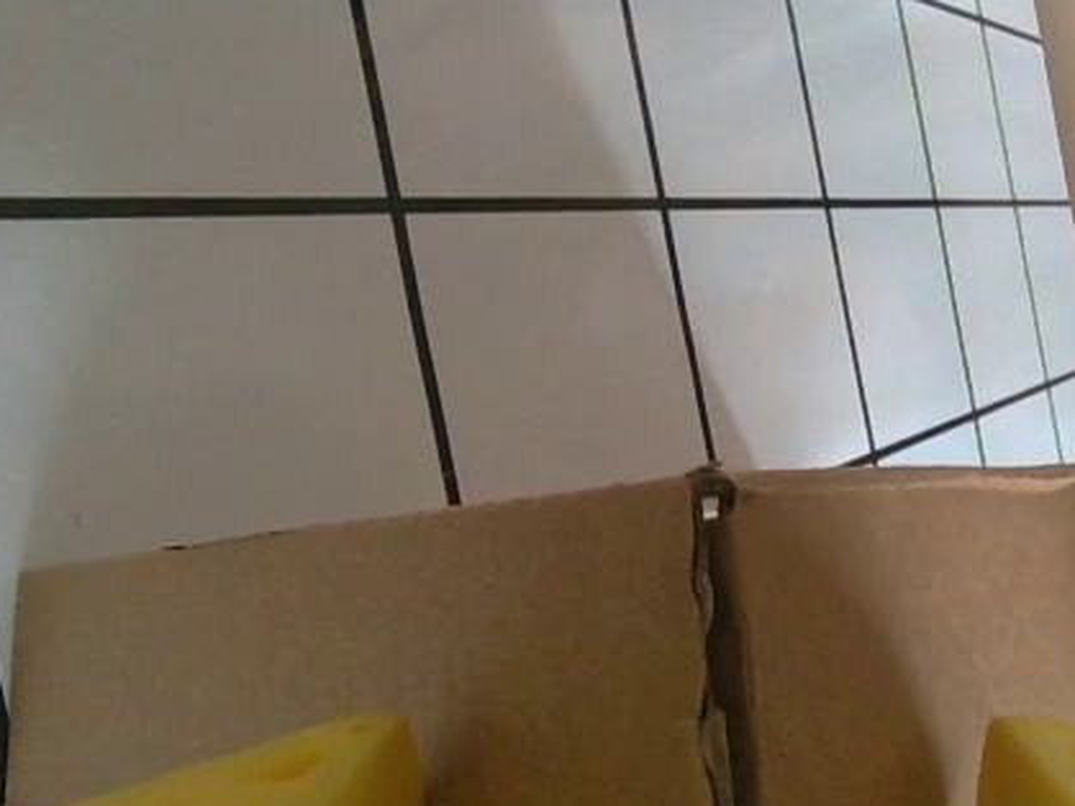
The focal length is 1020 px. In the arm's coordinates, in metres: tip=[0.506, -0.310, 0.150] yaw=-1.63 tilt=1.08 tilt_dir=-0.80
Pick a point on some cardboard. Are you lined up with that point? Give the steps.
Cardboard: at (699, 696)
Where the gripper would land, going straight down: (695, 762)
Offset right in the image ≈ -0.018 m
Offset up in the image ≈ 0.007 m
Image right, in the arm's axes = (cos(yaw), sin(yaw)) = (cos(-1.63), sin(-1.63)) = (-0.059, -0.998)
Image up, in the arm's axes = (-sin(yaw), cos(yaw)) = (0.998, -0.059)
Move = offset right × image right + offset up × image up = -0.018 × (-0.059, -0.998) + 0.007 × (0.998, -0.059) = (0.008, 0.018) m
Target = tip + move = (0.506, -0.310) + (0.008, 0.018) = (0.514, -0.292) m
Length of the move = √(0.008² + 0.018²) = 0.01970 m
Lined up (within 0.02 m)? 0.01970 < 0.02, so yes
